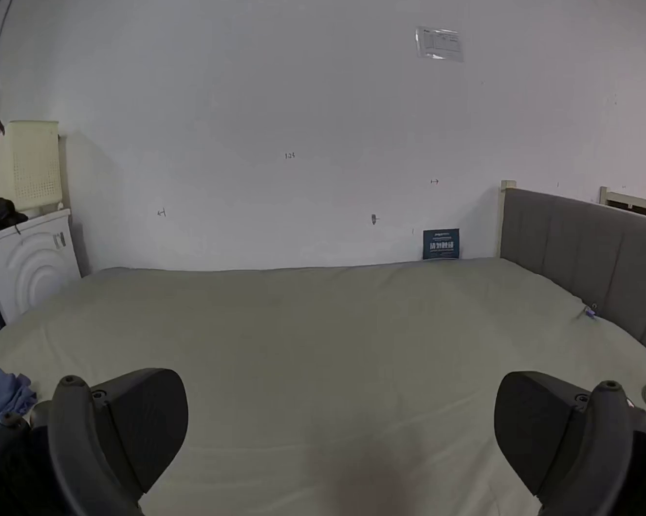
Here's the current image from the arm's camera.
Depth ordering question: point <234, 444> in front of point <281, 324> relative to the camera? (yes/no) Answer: yes
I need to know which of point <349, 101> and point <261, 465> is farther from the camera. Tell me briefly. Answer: Between point <349, 101> and point <261, 465>, the greater distance from the camera belongs to point <349, 101>.
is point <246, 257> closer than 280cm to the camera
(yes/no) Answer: yes
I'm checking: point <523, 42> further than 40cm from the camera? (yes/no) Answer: yes
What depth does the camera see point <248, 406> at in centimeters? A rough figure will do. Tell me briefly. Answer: Point <248, 406> lies at roughly 45cm from the camera.
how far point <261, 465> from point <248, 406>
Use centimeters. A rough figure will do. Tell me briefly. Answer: Straight-line distance, point <261, 465> to point <248, 406>: 13cm.
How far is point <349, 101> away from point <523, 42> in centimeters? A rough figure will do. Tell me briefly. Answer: Taking depth into account, point <349, 101> and point <523, 42> are 98cm apart.
